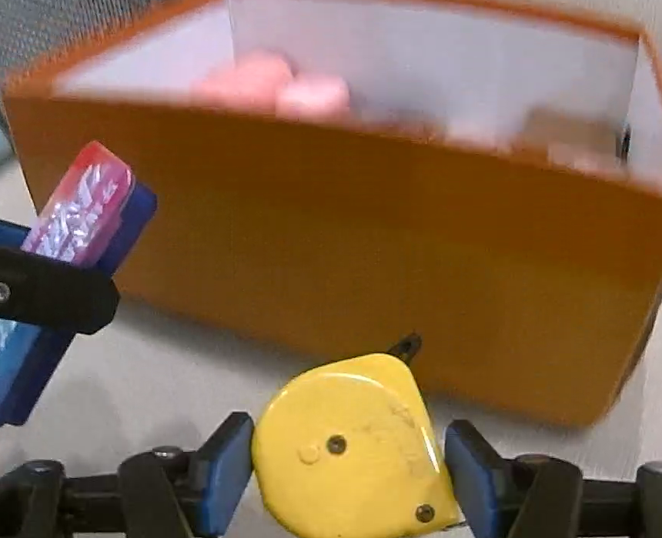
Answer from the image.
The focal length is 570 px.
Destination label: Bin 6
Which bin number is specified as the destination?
The specified destination is bin 6.
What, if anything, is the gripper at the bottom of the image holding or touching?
The gripper is holding a yellow tape measure.
Where along the depth axis is the yellow tape measure seen at x=353, y=452, counting from the camera in centimetres?
Approximately 12.4 cm.
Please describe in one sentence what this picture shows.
A gripper holds a yellow tape measure in front of an open orange-brown box with pink items inside, while a blue and pink object is visible at the left.
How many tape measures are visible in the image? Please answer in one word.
One
Do you think the surface at x=223, y=195 or the surface at x=101, y=199 is closer to the camera?
The surface at x=101, y=199.
